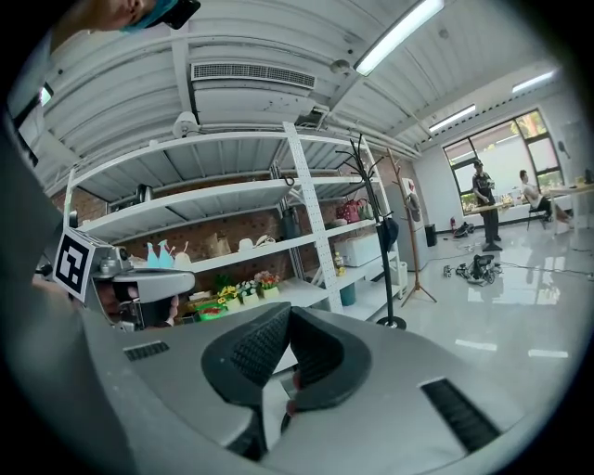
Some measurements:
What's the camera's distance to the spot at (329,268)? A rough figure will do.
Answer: 99cm
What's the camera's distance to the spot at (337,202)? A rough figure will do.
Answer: 188cm
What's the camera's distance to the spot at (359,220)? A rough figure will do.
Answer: 136cm
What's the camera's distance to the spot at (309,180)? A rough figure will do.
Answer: 100cm
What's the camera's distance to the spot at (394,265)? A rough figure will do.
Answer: 146cm
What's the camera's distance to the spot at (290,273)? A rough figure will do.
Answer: 157cm
